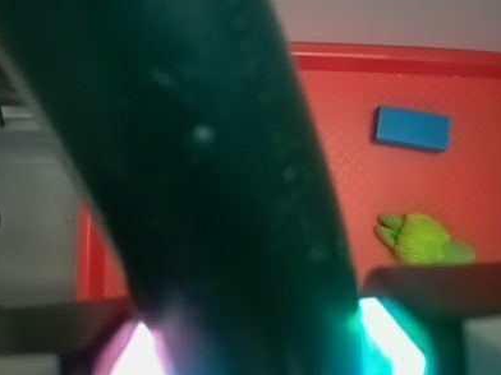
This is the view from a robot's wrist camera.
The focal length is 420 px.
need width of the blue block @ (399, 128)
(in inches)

roughly 1.2 in

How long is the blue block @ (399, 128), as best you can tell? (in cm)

roughly 6.0 cm

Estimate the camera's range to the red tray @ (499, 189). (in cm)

roughly 34.8 cm

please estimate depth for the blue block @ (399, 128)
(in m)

roughly 0.339 m

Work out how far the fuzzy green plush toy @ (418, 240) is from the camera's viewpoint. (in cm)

roughly 31.5 cm

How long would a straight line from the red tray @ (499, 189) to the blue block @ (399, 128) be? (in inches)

roughly 4.0 in

